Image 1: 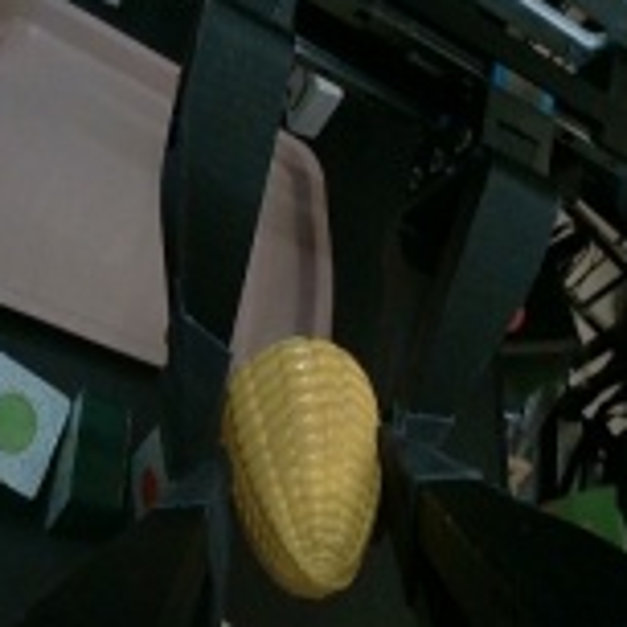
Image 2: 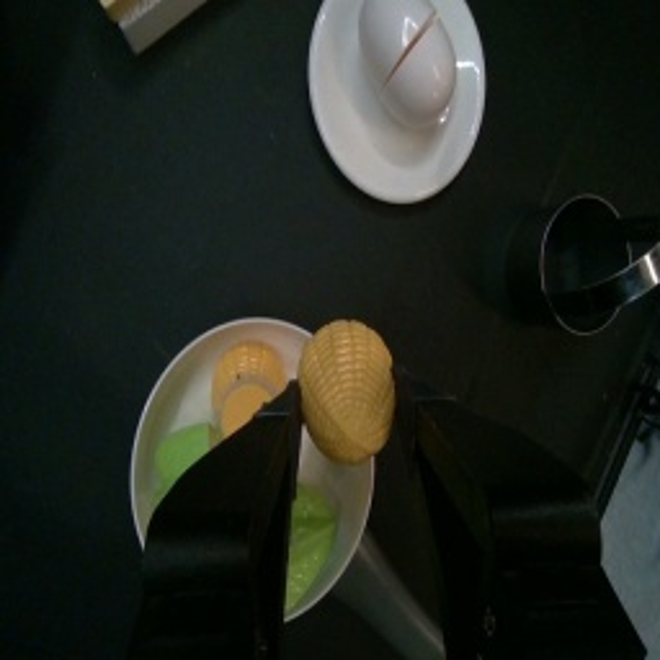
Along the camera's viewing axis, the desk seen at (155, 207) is 21.3 cm out.
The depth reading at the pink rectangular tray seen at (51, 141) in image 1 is 32.6 cm.
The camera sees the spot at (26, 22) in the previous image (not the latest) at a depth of 34.0 cm.
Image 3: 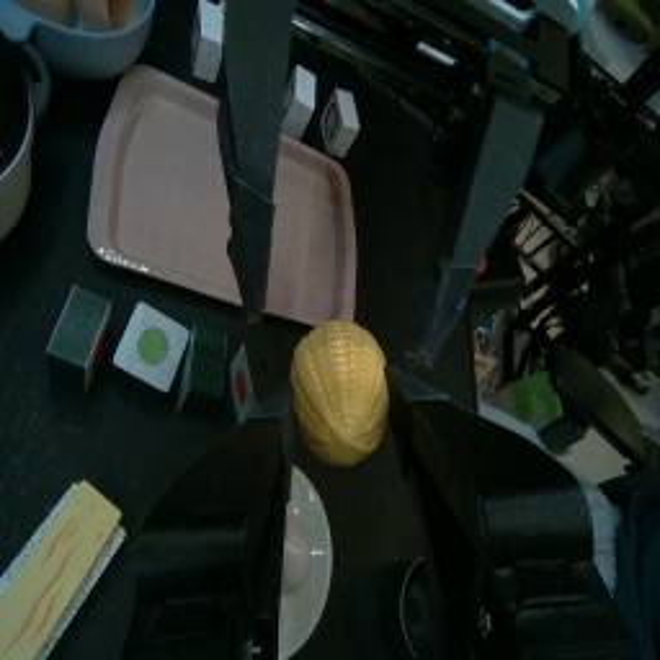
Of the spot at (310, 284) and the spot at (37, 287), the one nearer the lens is the spot at (37, 287).
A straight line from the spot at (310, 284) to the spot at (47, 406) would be 20.6 cm long.
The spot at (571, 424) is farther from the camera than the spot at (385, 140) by 32.1 cm.
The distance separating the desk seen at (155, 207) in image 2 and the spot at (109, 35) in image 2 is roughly 6.8 cm.
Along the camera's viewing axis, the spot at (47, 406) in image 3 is 23.8 cm out.
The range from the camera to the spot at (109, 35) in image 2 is 20.4 cm.
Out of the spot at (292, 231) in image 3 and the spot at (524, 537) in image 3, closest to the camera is the spot at (524, 537) in image 3.
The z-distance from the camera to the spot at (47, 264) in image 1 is 30.2 cm.
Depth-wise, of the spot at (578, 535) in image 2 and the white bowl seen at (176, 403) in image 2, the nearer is the spot at (578, 535) in image 2.
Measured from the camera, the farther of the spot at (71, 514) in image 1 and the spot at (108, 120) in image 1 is the spot at (108, 120) in image 1.
